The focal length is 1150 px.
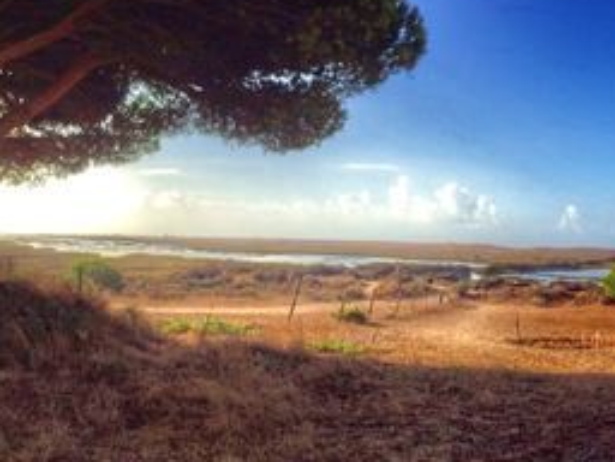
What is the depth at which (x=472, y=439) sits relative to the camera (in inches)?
410

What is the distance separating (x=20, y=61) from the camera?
2121 cm

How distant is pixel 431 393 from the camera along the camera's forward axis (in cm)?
1302

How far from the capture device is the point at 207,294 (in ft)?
145

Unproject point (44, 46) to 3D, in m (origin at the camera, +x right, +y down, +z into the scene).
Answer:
(-3.84, -2.92, 19.95)

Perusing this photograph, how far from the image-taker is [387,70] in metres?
19.7

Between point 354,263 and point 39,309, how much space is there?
64444 millimetres

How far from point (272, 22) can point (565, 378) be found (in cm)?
710

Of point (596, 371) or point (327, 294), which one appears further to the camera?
point (327, 294)

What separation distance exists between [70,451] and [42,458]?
1.00 feet

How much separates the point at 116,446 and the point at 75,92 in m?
13.1

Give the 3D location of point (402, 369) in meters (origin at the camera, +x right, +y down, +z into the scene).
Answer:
(1.36, 1.80, 15.17)

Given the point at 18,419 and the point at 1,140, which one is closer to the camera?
the point at 18,419

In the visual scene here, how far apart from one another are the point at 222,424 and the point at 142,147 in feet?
45.8

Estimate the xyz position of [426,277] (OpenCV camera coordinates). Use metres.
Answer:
(5.65, 2.09, 51.39)

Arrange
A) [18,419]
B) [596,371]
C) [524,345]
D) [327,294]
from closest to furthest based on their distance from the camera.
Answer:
[18,419] → [596,371] → [524,345] → [327,294]

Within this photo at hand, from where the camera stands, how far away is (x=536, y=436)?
34.4 feet

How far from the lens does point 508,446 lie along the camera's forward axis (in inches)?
398

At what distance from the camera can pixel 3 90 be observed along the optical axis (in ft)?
74.1

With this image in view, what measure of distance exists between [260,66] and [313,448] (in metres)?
10.7

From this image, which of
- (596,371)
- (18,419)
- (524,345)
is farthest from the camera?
(524,345)

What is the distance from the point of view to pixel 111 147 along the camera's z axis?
24.1 meters
